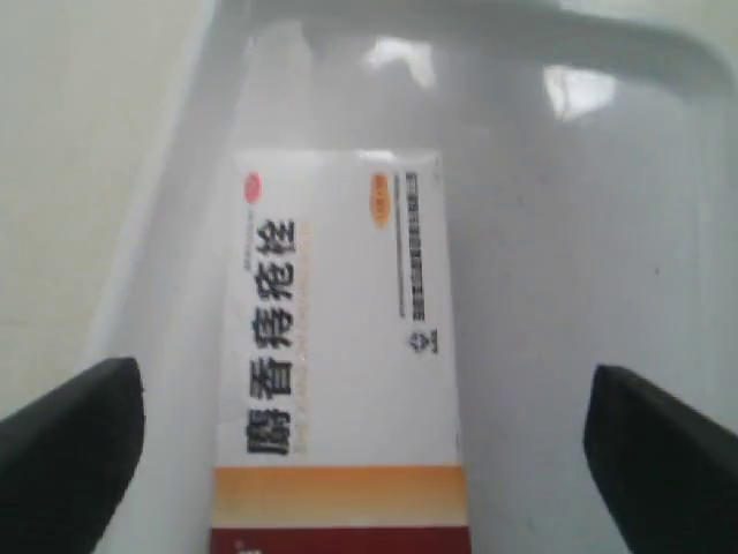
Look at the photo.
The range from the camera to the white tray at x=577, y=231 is 185 mm.
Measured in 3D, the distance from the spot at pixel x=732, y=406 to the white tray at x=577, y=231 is 66 mm.
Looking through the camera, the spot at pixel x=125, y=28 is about 214 mm away.
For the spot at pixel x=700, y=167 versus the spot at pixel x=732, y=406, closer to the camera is the spot at pixel x=732, y=406.
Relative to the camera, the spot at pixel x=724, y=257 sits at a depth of 180 mm.
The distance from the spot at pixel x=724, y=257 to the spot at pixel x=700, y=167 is 33 mm.
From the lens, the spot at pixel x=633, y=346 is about 172 mm away.
